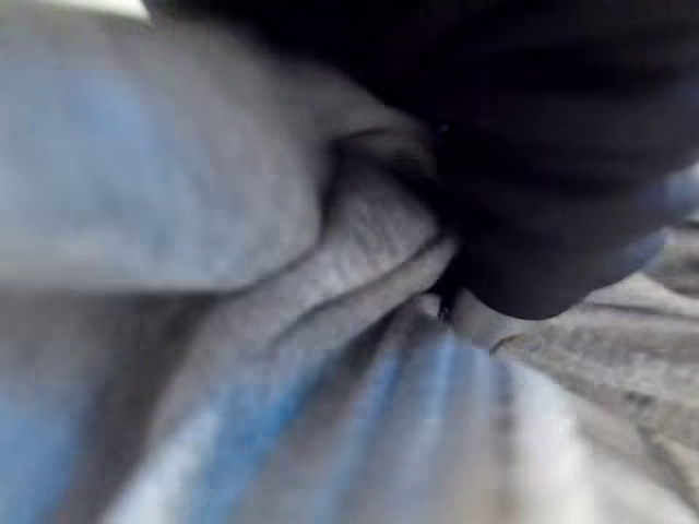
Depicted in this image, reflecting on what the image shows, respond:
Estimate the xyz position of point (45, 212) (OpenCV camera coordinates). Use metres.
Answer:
(-0.036, -0.008, 0.040)

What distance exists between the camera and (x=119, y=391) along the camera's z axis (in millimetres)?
50

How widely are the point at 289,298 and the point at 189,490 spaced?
1.33 inches

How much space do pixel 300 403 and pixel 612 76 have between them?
0.079 m

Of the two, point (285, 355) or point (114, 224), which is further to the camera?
point (285, 355)

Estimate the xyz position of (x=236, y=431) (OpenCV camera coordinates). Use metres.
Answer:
(-0.020, 0.025, 0.058)

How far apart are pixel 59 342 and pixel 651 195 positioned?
10.3 centimetres

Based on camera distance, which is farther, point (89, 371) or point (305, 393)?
point (305, 393)

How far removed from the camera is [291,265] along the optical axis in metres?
0.068

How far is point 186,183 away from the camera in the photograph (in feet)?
0.171

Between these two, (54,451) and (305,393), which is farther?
(305,393)

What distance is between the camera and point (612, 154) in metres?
0.062

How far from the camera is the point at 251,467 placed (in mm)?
64

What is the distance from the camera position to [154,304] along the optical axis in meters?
0.054

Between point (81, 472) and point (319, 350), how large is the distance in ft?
0.132

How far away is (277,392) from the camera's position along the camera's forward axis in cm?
6.3

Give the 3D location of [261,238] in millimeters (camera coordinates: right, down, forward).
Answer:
(-17, -8, 62)

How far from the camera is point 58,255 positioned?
1.66 inches

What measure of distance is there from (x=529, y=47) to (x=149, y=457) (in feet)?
0.300

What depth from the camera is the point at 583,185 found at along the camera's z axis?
0.230 ft
